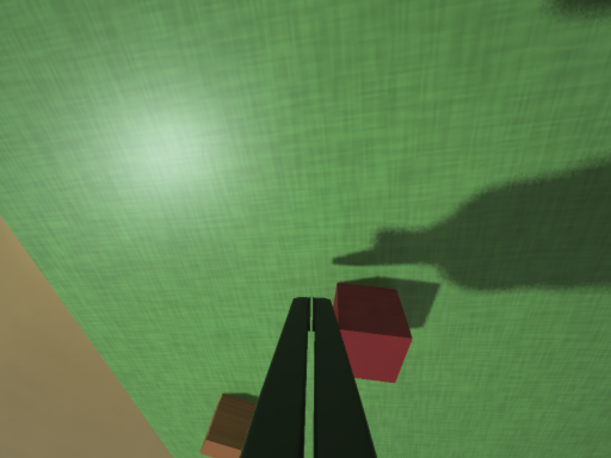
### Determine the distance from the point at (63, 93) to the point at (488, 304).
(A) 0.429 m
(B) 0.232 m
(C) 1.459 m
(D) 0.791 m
(B) 0.232 m

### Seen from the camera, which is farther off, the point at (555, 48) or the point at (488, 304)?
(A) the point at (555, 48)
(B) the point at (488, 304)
(B) the point at (488, 304)

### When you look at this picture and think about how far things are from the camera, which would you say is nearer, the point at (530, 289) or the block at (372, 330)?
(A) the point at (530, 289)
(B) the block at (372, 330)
(B) the block at (372, 330)

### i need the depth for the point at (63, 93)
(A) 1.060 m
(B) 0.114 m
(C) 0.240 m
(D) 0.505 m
(B) 0.114 m

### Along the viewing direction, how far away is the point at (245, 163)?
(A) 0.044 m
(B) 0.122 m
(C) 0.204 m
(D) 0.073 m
(B) 0.122 m

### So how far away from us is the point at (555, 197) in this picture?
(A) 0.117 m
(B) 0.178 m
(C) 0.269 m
(A) 0.117 m

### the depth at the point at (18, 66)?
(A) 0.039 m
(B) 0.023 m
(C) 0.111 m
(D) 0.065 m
(C) 0.111 m

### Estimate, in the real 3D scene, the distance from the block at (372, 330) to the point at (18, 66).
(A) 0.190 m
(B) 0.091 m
(A) 0.190 m

